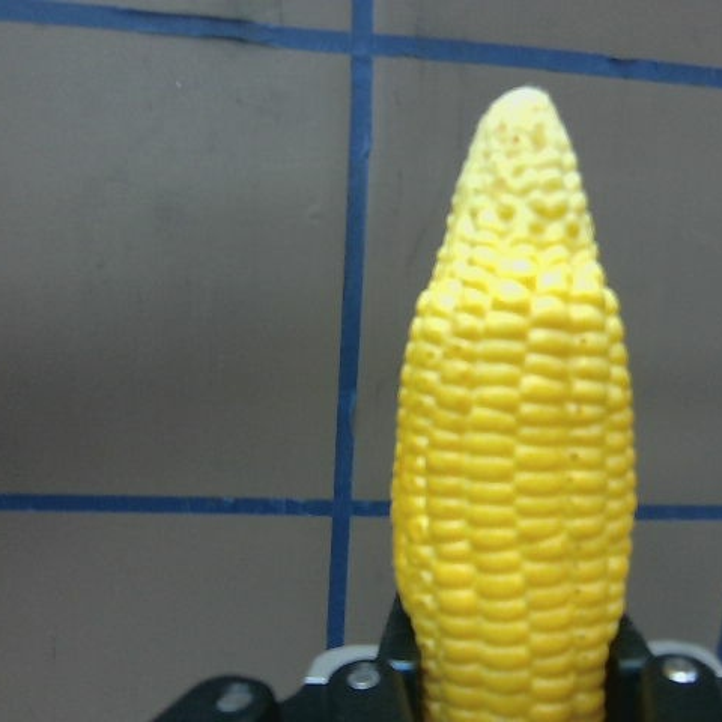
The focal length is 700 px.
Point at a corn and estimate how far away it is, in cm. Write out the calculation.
Location: (512, 495)
Opposite edges: (399, 404), (630, 404)
Span in the image = 630 - 399 = 231 px
True span ≈ 3.9 cm
Depth = focal length · true span / span in the image = 700 · 3.9 / 231 = 11.8 cm
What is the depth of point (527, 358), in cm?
10.7
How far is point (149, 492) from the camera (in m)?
0.364
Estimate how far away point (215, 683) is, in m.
0.109
